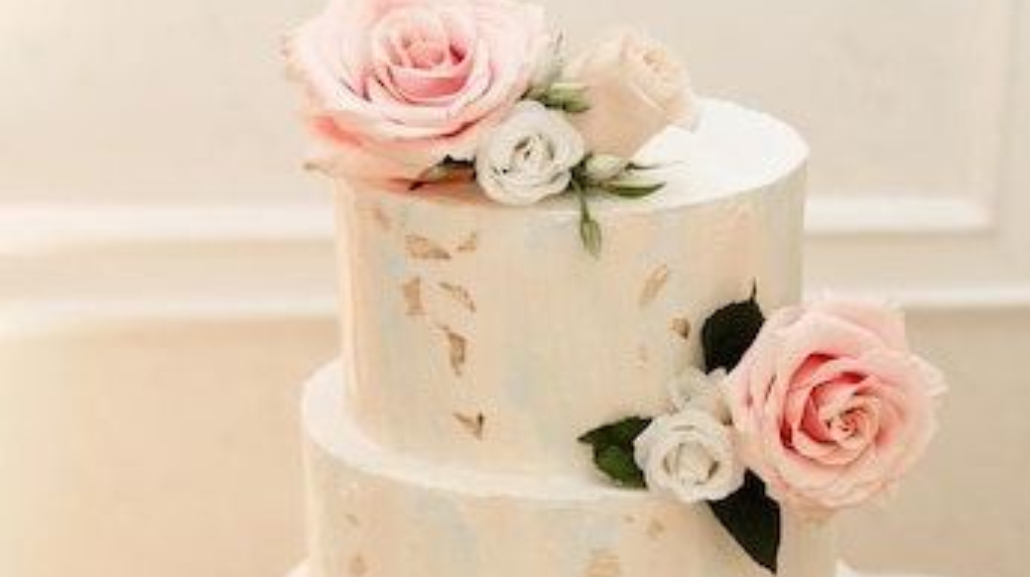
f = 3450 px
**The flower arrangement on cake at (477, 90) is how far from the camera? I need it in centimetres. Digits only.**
138.0

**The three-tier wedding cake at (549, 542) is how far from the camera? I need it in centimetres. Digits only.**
142.6

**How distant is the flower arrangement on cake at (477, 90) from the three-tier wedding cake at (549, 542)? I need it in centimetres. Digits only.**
18.8

